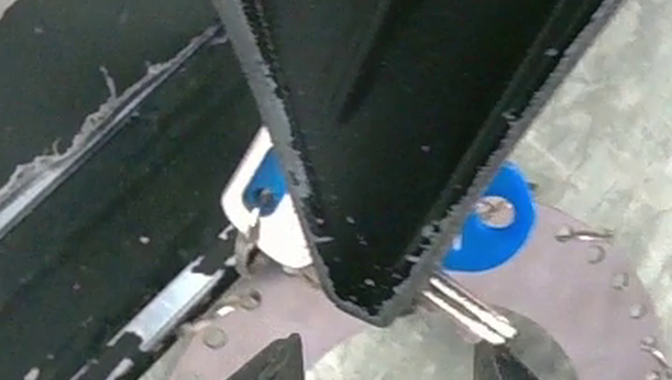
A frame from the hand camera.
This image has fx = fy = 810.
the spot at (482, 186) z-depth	0.116 m
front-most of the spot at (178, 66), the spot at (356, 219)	The spot at (356, 219)
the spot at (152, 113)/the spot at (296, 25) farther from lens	The spot at (152, 113)
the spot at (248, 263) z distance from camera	0.263 m
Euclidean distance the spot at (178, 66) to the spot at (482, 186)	0.182 m
